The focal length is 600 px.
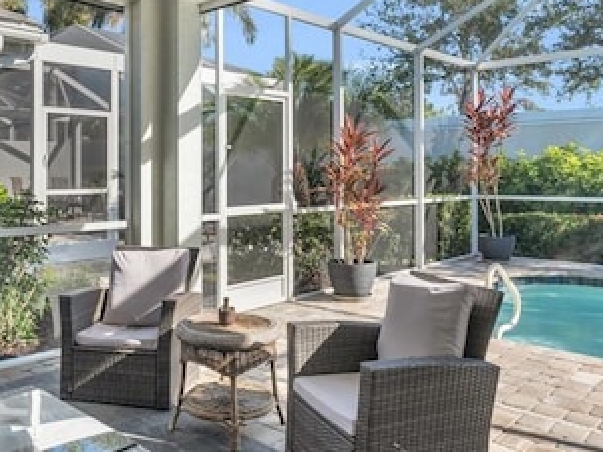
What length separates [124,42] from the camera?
516 cm

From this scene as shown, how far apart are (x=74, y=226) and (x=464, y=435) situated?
3485mm

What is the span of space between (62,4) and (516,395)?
459 cm

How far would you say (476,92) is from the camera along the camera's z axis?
9.79 meters

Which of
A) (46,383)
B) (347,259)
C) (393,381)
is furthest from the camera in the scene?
(347,259)

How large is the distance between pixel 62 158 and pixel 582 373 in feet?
14.5

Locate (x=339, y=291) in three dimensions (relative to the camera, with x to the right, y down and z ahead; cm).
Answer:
(41, 75, 723)

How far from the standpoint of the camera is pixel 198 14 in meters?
5.36

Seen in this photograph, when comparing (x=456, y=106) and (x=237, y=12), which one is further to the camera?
(x=456, y=106)

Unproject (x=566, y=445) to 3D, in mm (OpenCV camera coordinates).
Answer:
(1447, 1200, 3626)

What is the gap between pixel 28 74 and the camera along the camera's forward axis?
14.5 feet

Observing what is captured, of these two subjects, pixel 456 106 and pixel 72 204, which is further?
pixel 456 106

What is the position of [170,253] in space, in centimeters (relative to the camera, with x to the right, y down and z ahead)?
(-98, 20, 435)

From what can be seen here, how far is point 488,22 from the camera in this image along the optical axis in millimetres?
9268

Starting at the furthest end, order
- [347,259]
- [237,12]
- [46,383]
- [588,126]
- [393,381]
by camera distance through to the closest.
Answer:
[588,126] > [347,259] > [237,12] > [46,383] > [393,381]

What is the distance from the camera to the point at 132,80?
5172mm

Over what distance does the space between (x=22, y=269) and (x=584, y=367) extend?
14.9ft

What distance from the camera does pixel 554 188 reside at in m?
10.0

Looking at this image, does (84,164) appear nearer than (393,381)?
No

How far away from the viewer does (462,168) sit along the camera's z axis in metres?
10.1

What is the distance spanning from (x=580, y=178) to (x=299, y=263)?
17.3ft

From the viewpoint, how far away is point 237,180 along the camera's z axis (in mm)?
6274

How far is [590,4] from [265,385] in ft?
25.1
